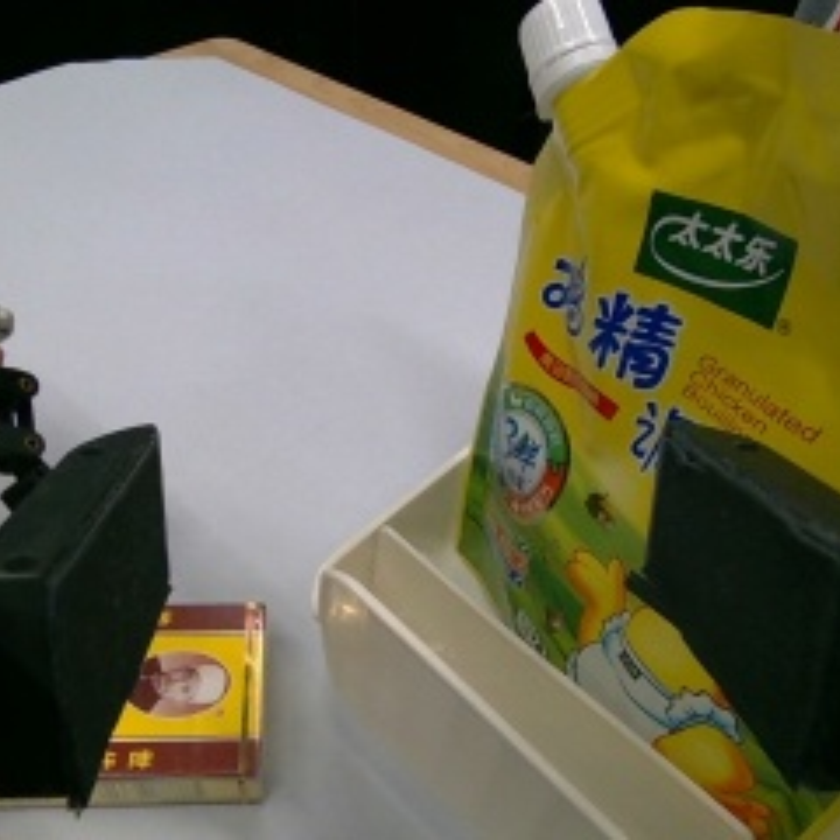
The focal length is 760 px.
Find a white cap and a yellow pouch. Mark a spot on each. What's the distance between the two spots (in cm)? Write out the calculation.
White cap: pixel (568, 43), depth: about 17.2 cm
Yellow pouch: pixel (799, 281), depth: about 14.2 cm
Gap across the image: about 6.9 cm
Depth gap = 17.2 - 14.2 = 3.0 cm
Straight-line distance = sqrt(gap across the image^2 + depth gap^2) = sqrt(6.9^2 + 3.0^2) = 7.5 cm
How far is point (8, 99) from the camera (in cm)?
59.8
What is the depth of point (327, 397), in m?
0.372
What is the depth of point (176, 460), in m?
0.340
